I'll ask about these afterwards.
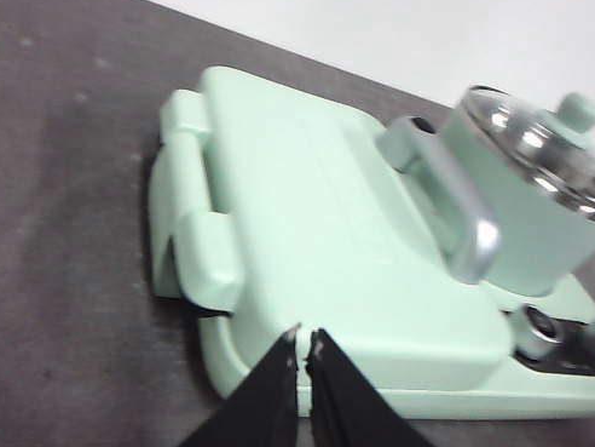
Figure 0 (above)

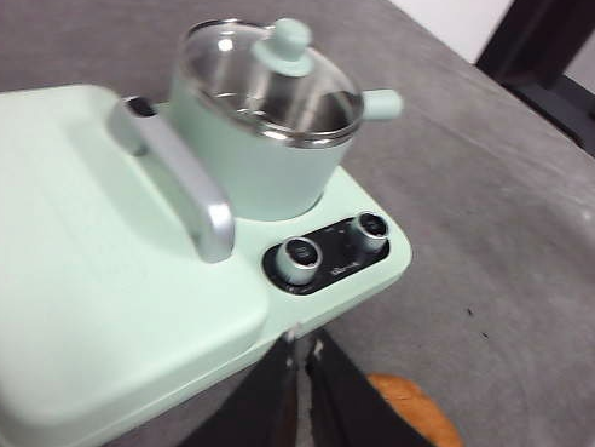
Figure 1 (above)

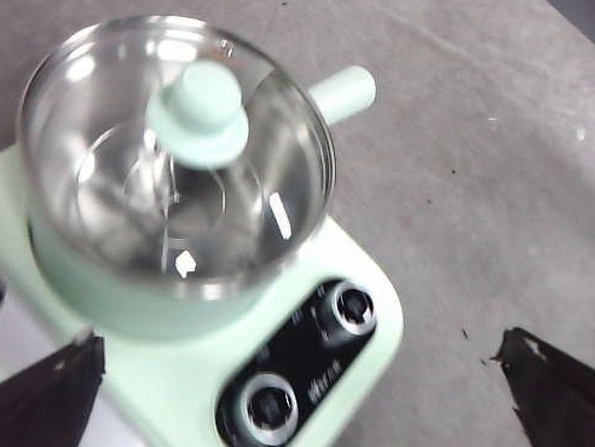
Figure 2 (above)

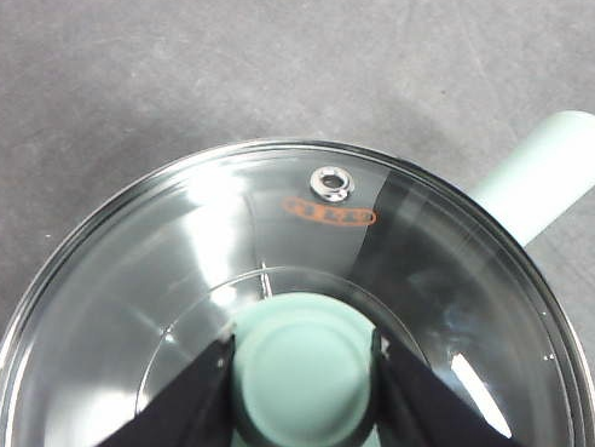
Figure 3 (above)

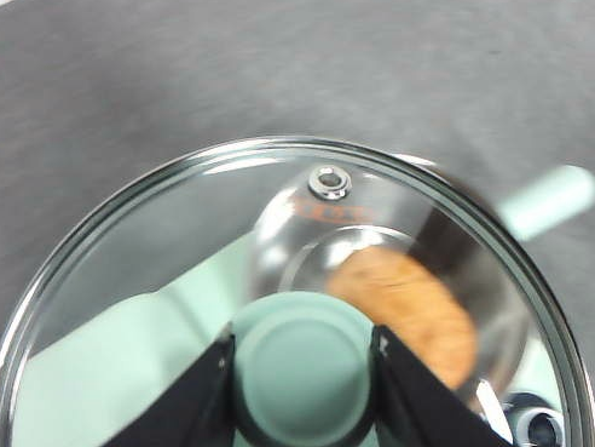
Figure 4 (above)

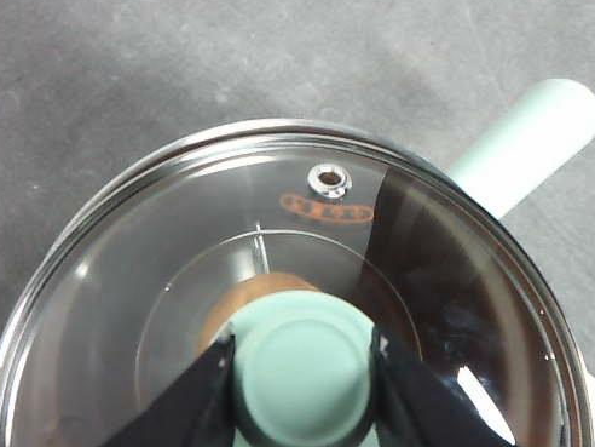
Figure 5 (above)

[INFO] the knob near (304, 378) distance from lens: 4 in
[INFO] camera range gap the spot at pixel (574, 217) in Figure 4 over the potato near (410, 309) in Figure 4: 12 in
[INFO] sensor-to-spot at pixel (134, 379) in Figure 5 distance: 7 in
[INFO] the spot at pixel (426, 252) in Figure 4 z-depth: 7 in
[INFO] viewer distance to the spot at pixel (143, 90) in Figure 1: 24 in
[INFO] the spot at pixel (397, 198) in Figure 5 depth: 7 in
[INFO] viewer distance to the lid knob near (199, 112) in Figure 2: 10 in
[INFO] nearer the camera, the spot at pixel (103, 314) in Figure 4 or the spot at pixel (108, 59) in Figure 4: the spot at pixel (103, 314) in Figure 4
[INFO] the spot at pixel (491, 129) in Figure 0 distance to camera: 15 in
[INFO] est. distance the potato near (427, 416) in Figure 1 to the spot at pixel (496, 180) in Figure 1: 18 in
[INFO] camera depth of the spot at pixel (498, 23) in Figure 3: 15 in
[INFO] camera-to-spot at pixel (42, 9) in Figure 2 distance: 18 in
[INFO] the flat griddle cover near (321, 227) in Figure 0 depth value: 12 in
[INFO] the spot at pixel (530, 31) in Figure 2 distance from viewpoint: 28 in
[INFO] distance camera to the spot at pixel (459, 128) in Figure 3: 14 in
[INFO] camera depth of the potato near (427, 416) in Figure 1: 15 in
